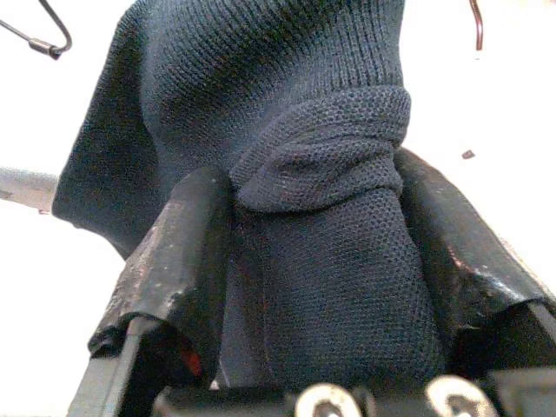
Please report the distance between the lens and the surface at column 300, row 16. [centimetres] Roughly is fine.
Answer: 7
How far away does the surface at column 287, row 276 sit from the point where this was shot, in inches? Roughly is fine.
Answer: 3
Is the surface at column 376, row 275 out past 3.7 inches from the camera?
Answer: No.
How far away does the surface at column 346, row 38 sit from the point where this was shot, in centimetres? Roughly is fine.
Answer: 7
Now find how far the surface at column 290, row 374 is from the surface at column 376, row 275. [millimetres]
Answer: 32
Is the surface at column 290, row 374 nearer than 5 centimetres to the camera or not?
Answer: No.
